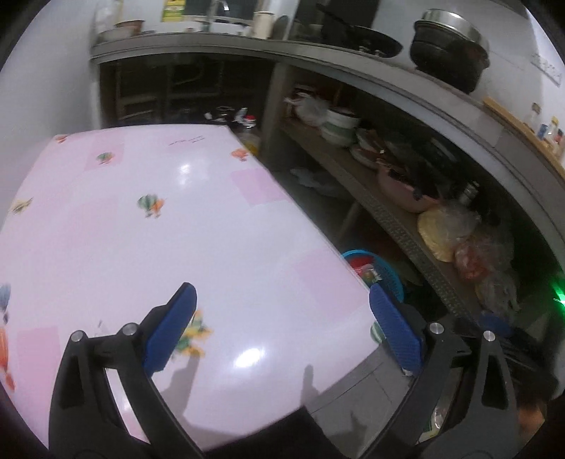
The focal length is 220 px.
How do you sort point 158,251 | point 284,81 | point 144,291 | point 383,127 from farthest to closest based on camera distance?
point 383,127 → point 284,81 → point 158,251 → point 144,291

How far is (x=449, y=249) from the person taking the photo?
49.0cm

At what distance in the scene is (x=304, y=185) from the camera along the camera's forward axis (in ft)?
4.063

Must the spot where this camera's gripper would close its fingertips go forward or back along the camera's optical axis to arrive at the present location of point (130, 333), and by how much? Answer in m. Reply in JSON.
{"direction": "back", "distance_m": 0.071}

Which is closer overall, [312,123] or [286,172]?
[312,123]

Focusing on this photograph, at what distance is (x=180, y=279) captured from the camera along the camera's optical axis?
209 mm

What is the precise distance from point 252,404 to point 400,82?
2.117 feet

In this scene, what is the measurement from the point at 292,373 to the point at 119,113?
1721 mm

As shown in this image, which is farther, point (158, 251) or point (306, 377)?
point (158, 251)

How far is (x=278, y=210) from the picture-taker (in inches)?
12.84

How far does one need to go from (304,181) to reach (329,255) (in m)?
1.015

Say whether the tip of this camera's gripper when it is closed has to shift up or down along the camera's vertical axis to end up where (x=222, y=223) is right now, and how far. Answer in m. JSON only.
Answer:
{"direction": "up", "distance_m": 0.037}

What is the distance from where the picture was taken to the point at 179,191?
1.005ft

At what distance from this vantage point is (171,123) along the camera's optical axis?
1.240m

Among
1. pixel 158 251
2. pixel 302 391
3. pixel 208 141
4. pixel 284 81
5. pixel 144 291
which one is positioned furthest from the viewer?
pixel 284 81

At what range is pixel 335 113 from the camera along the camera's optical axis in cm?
79.6

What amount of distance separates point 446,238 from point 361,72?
53.3 centimetres

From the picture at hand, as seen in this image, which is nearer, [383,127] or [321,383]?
[321,383]

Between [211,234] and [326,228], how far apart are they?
0.828 m

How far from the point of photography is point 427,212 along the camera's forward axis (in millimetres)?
587

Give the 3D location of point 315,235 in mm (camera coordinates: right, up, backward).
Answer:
(44, -14, -308)

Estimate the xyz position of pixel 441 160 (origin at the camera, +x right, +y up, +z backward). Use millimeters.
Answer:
(624, 258, -666)

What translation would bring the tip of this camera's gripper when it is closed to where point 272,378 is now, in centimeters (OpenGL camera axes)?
(-1.0, -10.3, -2.9)

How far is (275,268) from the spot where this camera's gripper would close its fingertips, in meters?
0.122

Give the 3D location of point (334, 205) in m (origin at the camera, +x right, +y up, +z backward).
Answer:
(0.277, 0.109, -1.183)

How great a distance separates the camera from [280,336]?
0.631ft

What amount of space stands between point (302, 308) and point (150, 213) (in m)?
0.233
